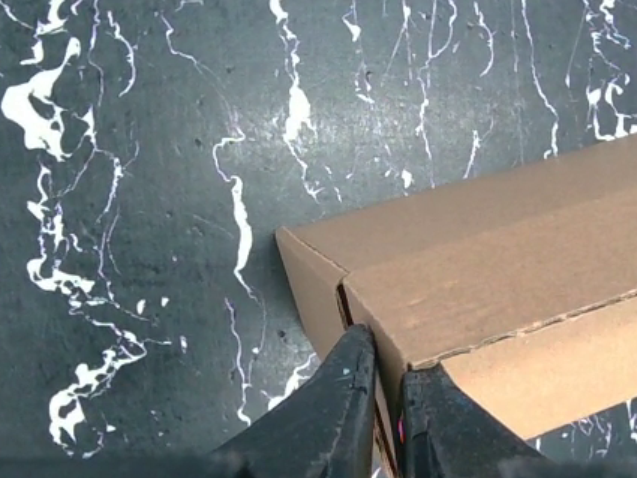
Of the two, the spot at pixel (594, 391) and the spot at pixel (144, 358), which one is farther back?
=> spot at pixel (144, 358)
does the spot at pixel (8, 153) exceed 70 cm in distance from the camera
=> nope
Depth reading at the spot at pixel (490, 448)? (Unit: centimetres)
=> 7.8
